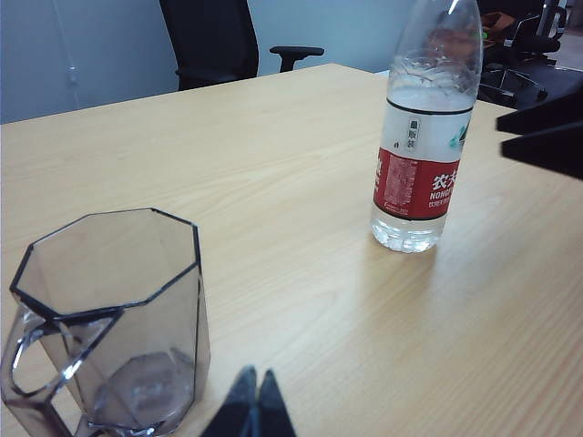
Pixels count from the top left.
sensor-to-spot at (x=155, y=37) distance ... 180 centimetres.
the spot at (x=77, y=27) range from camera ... 160 centimetres.
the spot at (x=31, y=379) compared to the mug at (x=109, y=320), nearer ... The mug at (x=109, y=320).
